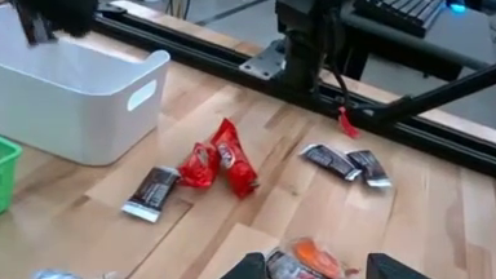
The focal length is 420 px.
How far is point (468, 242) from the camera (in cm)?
45.1
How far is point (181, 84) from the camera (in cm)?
58.0
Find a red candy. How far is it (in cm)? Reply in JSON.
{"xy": [238, 167], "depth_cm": 42.2}
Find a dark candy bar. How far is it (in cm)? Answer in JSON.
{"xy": [145, 204], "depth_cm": 36.9}
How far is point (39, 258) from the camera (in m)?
0.306
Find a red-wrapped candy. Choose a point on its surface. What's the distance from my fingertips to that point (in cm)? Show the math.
Where the fingertips would meet: at (318, 270), depth ≈ 11.0 cm
Red-wrapped candy: at (200, 165), depth ≈ 40.8 cm
Forward = object depth - fingertip depth = 40.8 - 11.0 = 29.8 cm
Right of the fingertips ≈ -8.7 cm
Down from the fingertips ≈ -5.0 cm
Distance = √(forward² + right² + down²) = √(29.8² + (-8.7)² + (-5.0)²) = 31.4 cm
